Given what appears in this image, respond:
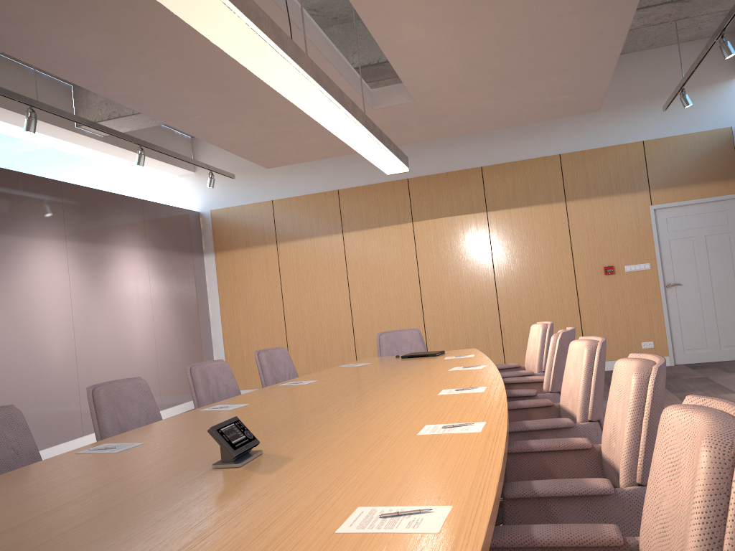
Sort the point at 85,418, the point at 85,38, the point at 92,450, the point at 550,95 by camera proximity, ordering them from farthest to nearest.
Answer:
the point at 85,418
the point at 550,95
the point at 85,38
the point at 92,450

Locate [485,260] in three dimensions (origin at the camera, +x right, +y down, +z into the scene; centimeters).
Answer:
(169, -21, 910)

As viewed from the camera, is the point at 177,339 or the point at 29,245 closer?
the point at 29,245

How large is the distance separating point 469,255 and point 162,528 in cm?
791

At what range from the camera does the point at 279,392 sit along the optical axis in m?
4.01

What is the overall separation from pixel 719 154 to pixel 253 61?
24.7 feet

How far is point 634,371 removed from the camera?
205 cm

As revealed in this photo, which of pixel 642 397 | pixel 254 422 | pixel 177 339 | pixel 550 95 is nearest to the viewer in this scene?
pixel 642 397

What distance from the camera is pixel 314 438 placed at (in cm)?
246

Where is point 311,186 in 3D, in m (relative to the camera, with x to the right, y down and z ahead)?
(-0.86, -1.38, 9.80)

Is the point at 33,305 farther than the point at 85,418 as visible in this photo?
No

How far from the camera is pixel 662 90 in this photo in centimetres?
855

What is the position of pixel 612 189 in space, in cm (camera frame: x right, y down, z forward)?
(334, -117, 868)

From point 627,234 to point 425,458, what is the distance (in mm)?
7549

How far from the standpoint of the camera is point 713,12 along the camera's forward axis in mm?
6327

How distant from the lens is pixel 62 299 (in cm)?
710

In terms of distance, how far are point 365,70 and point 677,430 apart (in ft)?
20.0

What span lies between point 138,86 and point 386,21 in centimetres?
200

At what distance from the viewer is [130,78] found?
4708mm

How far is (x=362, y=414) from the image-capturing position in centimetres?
287

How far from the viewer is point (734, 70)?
8.33 metres

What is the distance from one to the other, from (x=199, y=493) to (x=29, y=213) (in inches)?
236

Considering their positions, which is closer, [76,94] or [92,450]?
[92,450]
